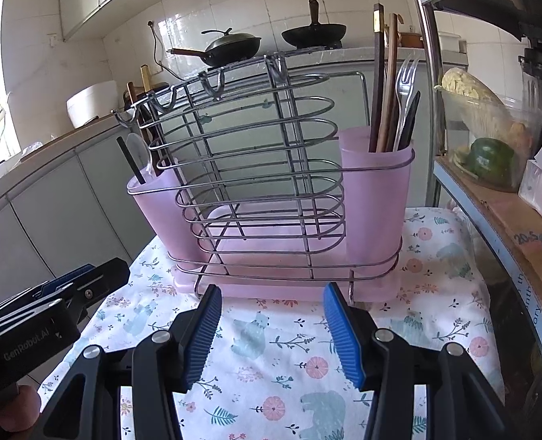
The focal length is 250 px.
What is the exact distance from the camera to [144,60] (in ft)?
4.228

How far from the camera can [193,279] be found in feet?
0.932

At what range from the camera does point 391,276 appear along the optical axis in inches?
8.68

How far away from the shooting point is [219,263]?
0.273 m

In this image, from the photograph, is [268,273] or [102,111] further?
[102,111]

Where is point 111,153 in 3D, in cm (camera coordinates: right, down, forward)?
(-70.5, -29.9, 90.8)

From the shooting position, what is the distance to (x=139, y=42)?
1213 mm

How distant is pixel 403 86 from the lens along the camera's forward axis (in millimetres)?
149

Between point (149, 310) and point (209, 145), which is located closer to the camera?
point (149, 310)

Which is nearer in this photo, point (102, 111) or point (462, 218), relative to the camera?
point (462, 218)

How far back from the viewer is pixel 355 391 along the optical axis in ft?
0.535

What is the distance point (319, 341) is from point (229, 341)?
3.67 inches

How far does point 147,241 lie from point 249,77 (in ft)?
2.923

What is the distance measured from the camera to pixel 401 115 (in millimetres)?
158

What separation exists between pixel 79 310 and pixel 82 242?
890 mm

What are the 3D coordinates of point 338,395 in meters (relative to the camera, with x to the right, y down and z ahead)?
(0.056, 0.146, 0.163)

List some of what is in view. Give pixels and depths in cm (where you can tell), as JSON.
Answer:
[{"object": "wire rack", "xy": [260, 171]}, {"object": "metal shelf", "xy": [518, 235]}, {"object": "clear fork", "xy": [405, 86]}, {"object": "floral cloth", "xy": [284, 356], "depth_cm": 21.0}]

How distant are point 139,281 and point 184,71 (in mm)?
1490
